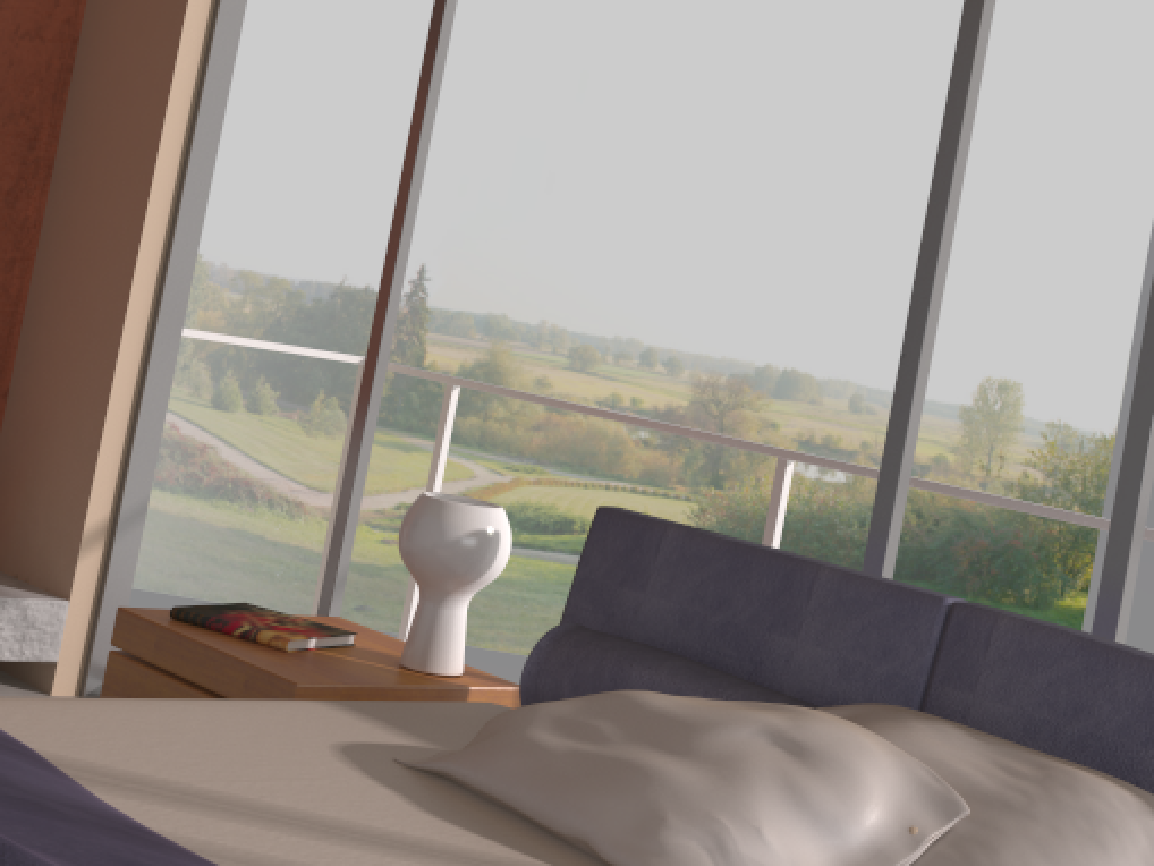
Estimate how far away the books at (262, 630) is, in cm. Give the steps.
Edge pixels: (174, 606), (349, 645)
Physical size ≈ 36.1 cm
Size in the image = √((349 − 174)² + (645 − 606)²) = 179 px
Focal length ≈ 2010 px
Depth = focal length × physical size / size in the image = 2010 × 36.1 / 179 = 405.4 cm
